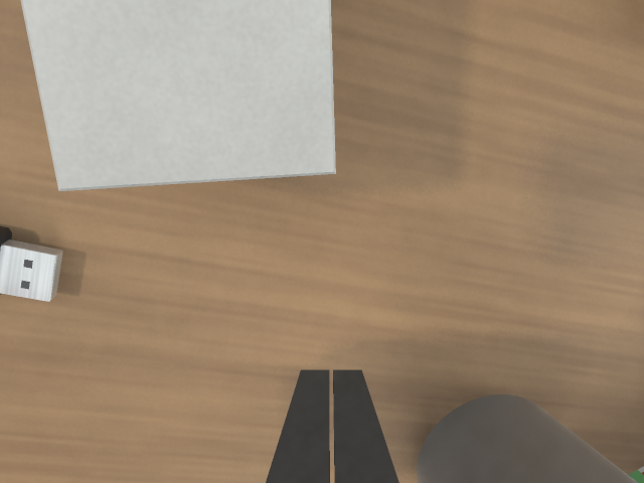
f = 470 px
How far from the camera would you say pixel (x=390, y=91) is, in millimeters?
Roughly 118 millimeters.
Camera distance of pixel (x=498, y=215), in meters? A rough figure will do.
Roughly 0.13 meters.
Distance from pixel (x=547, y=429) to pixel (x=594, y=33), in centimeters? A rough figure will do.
Roughly 11 centimeters.
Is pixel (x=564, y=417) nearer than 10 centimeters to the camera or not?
Nope.
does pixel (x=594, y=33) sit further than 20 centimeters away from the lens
Nope.
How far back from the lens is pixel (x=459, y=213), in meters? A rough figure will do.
Roughly 0.13 meters.
